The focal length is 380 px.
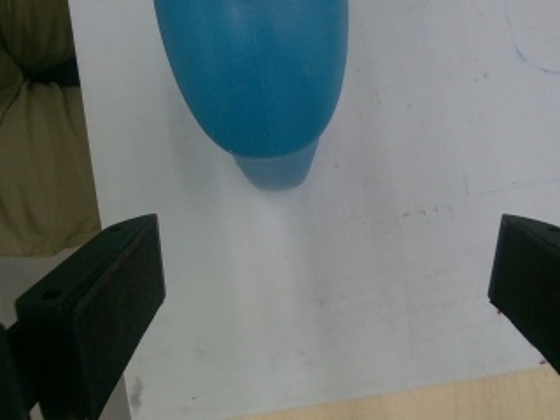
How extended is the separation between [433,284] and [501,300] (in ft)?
0.568

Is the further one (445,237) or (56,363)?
(445,237)

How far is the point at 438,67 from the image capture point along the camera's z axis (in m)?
0.259

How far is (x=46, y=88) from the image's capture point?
40.6 cm

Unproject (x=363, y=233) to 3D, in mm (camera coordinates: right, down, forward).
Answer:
(57, 16, 257)

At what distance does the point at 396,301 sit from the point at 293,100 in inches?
7.68

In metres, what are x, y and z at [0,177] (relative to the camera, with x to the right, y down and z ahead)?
(-0.253, -0.030, 0.350)

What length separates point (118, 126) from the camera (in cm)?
26.3

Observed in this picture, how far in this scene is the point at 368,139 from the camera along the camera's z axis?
0.847 feet

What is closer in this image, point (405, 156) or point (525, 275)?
point (525, 275)

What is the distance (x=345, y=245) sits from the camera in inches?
10.11

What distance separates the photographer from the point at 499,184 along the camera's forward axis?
25.6cm

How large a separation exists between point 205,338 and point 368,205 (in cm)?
14.2

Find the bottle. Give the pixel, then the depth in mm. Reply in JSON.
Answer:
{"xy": [258, 79], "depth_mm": 96}

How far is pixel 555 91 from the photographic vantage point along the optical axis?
10.12 inches

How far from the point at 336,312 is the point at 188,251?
10.9 centimetres

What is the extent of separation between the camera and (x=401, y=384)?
0.254m

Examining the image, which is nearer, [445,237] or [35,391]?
[35,391]
